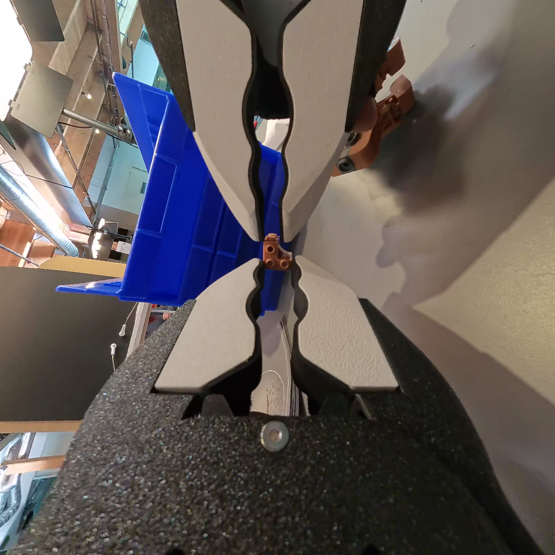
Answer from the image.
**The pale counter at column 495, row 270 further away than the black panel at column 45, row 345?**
No

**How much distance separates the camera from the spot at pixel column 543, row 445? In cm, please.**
About 9.8 centimetres

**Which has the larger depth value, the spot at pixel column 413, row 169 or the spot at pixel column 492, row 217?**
The spot at pixel column 413, row 169

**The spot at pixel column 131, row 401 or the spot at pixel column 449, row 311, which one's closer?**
The spot at pixel column 131, row 401

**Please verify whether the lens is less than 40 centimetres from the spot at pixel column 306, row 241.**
Yes

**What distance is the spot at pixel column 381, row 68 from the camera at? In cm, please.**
About 16.9 centimetres

